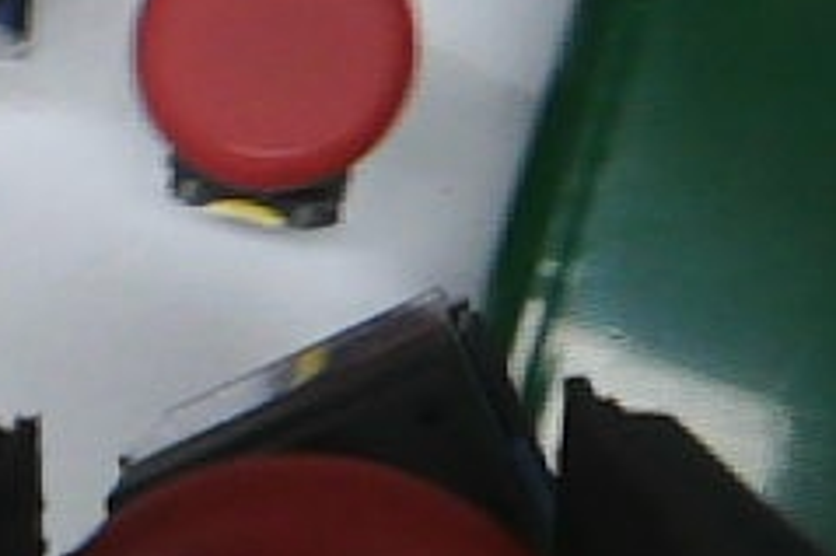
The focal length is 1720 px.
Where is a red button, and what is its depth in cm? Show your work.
Position in the image: (278, 19)
Edges: (138, 48), (414, 48)
Span in pixels = 414 − 138 = 276 px
Real span ≈ 3.7 cm
Distance = focal length × real span ÷ span in pixels = 1720 × 3.7 ÷ 276 = 23.1 cm
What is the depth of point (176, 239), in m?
0.30
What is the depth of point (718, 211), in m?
0.23
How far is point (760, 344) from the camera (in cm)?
23.0
